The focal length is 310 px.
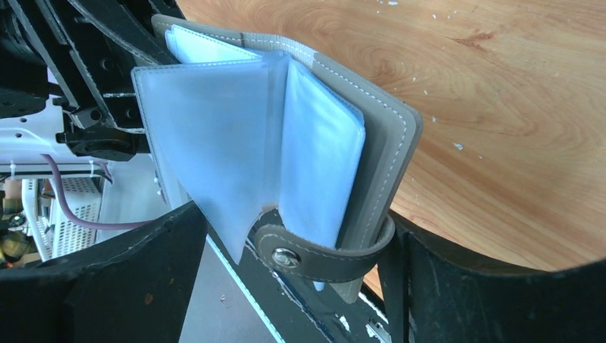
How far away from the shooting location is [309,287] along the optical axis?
12.17 inches

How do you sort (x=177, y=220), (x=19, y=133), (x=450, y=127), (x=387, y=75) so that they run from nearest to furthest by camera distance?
1. (x=177, y=220)
2. (x=450, y=127)
3. (x=387, y=75)
4. (x=19, y=133)

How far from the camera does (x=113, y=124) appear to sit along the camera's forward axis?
18.3cm

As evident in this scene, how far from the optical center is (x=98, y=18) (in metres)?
0.14

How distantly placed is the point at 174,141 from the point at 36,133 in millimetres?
349

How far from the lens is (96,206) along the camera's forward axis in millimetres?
793

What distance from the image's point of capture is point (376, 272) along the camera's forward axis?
0.844 ft

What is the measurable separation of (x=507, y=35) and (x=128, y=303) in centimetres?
23.9

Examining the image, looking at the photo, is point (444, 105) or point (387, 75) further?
point (387, 75)

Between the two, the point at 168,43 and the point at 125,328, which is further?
the point at 168,43

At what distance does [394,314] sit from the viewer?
0.11 meters

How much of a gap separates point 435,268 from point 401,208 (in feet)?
0.56

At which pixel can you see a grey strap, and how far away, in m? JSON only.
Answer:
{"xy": [321, 256], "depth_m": 0.090}

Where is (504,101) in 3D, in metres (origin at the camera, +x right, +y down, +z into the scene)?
(0.129, -0.043, 0.192)

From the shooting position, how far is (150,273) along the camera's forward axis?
93 mm

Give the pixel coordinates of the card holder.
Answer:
[286, 143]

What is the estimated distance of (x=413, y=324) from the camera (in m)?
0.09

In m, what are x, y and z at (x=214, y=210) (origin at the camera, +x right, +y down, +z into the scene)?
(-0.037, 0.017, 0.131)

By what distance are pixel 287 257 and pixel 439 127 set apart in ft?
0.57
